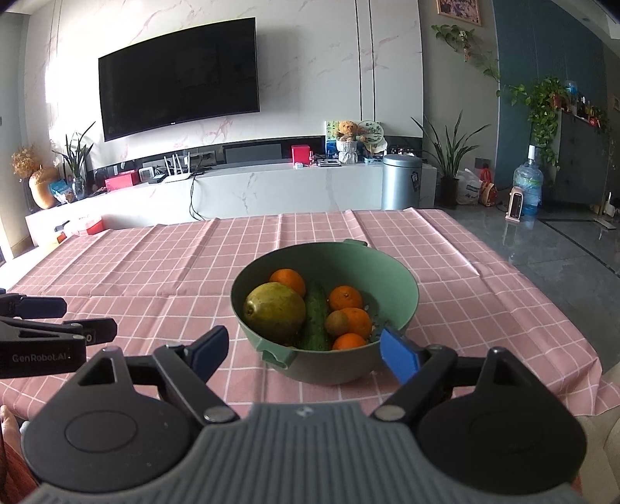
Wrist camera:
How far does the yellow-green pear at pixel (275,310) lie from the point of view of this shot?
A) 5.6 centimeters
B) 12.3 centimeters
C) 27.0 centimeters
C
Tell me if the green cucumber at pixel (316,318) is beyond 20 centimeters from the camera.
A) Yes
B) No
A
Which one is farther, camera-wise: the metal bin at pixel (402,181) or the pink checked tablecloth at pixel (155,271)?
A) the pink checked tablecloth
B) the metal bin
B
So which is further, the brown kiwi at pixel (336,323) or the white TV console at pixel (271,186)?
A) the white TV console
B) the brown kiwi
A
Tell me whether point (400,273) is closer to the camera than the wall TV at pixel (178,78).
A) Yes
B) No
A
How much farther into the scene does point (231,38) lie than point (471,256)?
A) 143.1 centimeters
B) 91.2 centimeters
B
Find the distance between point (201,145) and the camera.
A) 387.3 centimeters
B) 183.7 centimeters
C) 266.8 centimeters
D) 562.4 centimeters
B
